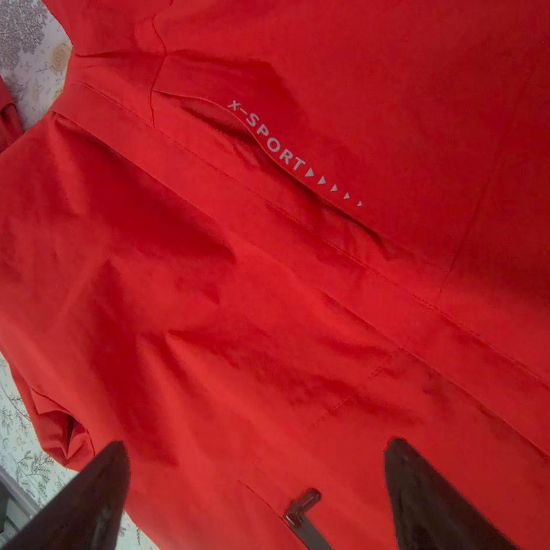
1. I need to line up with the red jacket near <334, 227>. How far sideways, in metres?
0.044 metres to the right
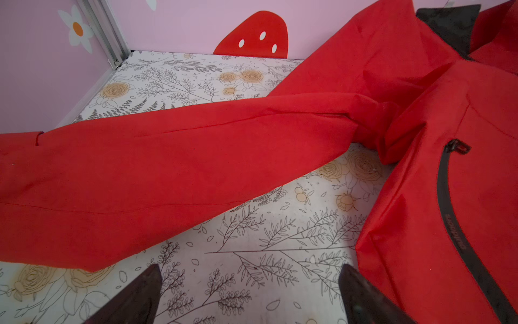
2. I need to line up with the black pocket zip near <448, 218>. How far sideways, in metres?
0.165 metres to the right
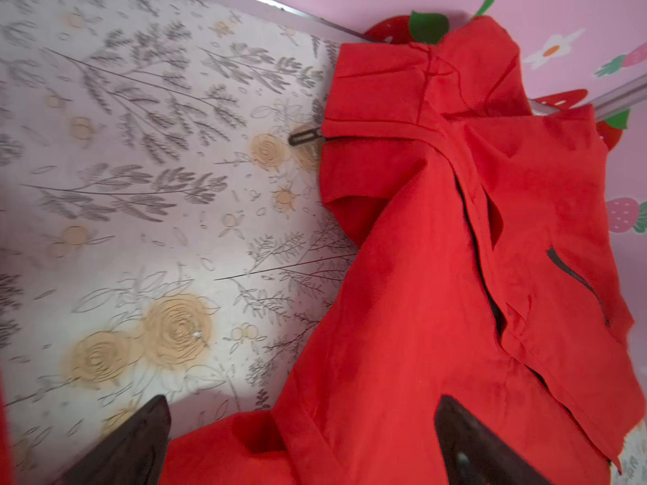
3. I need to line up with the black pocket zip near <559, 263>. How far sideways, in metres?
0.324 metres to the right
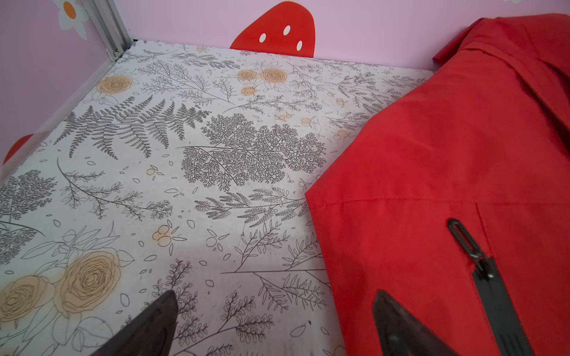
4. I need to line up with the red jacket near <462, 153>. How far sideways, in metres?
0.172 metres to the right
